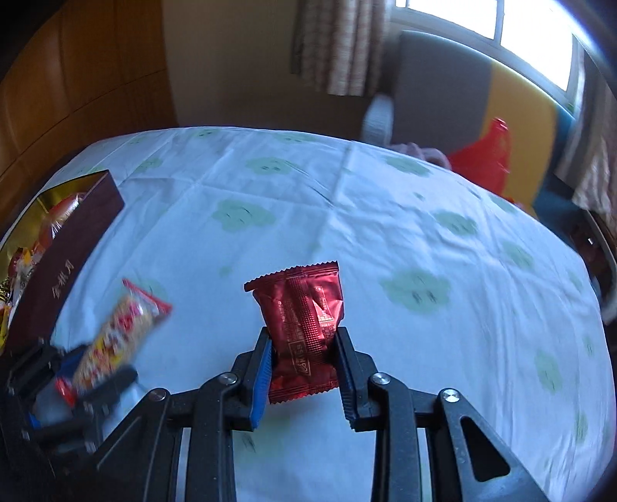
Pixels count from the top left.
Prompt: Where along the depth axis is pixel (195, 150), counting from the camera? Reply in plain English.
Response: Looks like 307mm.

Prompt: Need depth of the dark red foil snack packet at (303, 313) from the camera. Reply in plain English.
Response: Looks like 113mm.

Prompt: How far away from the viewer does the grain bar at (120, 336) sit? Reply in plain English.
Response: It's about 118mm away.

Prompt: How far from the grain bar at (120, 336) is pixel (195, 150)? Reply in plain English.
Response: Looks like 302mm.

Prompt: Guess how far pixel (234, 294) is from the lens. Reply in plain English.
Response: 170mm or so.

